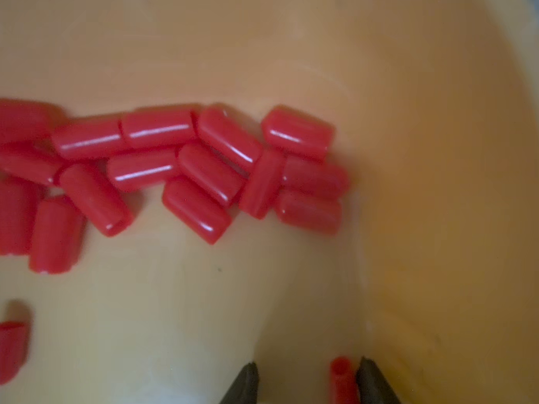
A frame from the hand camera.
Your fingertips get to the lone sleeve at (1, 352) if you move the hand 3.8 inches to the left, 0.8 inches up and 0.2 inches back.
